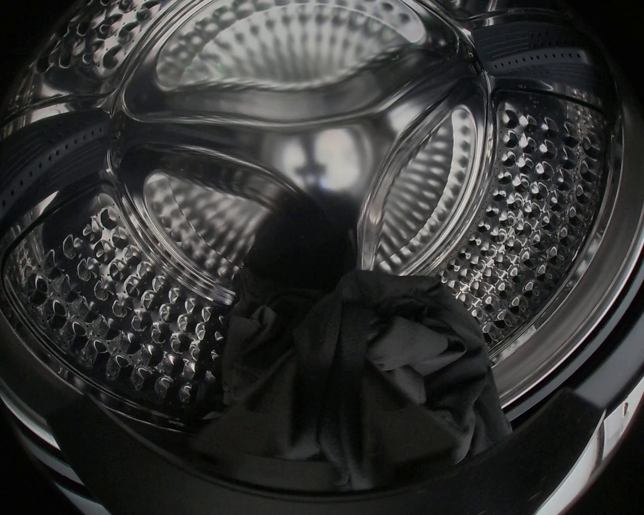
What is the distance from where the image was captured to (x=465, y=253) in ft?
0.808

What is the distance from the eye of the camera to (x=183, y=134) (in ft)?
0.375

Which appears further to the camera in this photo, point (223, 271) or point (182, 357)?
point (223, 271)

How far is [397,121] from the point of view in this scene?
0.131 meters

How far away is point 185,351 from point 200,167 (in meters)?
0.216

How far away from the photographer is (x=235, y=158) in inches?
5.31

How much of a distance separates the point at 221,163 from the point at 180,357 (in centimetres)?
22.5

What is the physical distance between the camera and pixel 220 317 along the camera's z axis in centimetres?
23.7

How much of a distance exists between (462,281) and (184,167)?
1.355ft

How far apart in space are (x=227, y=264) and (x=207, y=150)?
15.9cm

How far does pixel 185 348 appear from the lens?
170 mm

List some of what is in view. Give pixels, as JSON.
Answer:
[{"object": "steel drum", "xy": [537, 200]}, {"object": "black garment", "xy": [361, 376]}]

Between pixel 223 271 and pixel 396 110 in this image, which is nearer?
pixel 396 110

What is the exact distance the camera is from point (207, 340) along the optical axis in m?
0.200

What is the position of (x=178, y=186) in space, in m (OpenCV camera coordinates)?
(-0.156, -0.077, 0.149)

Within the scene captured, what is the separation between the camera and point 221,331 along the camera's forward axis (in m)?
0.224

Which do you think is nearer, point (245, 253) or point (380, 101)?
point (380, 101)

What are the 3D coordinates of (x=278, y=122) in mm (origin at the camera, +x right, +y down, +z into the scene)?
(-35, -111, 119)
